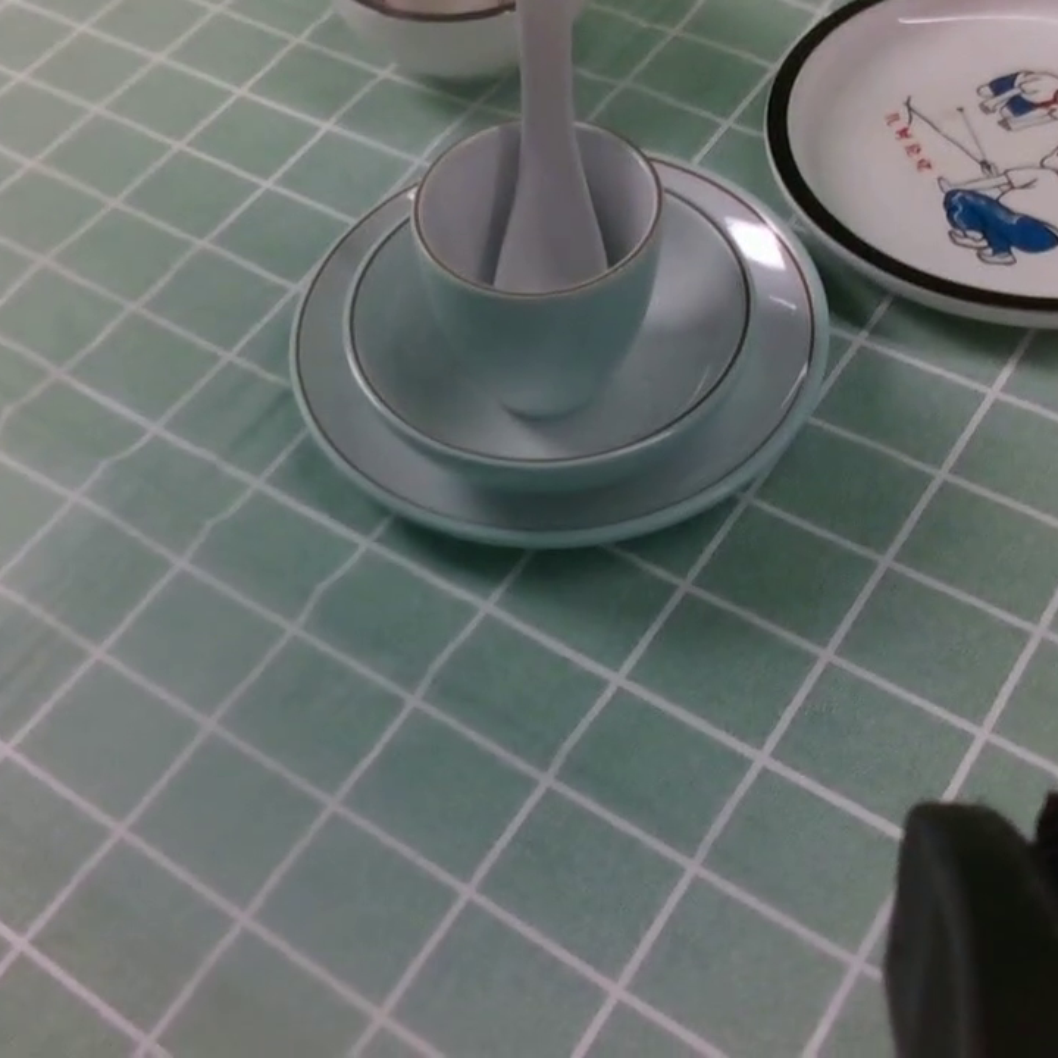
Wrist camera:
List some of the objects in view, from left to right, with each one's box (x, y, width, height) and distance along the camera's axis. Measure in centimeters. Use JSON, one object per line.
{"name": "light green plate", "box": [291, 159, 539, 391], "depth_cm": 43.8}
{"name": "light green cup", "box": [411, 122, 253, 297], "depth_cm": 39.3}
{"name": "white spoon", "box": [495, 0, 112, 294], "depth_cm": 40.4}

